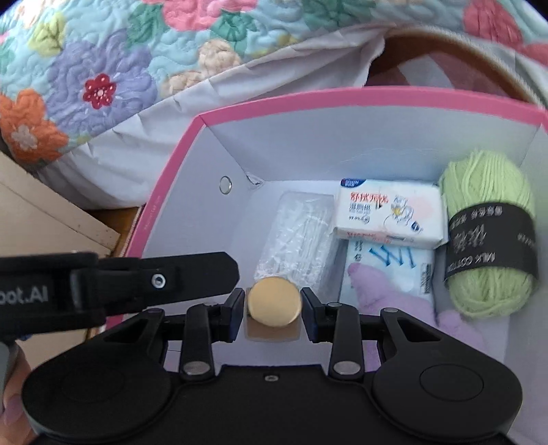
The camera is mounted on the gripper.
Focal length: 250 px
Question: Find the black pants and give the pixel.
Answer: The camera can't see the black pants from here.

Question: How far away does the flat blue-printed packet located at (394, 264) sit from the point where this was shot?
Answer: I'd estimate 17.3cm.

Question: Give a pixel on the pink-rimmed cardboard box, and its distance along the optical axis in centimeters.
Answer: (178, 151), 19.3cm

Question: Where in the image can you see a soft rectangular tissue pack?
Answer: (387, 212)

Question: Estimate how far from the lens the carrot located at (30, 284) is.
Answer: I can't spot any carrot.

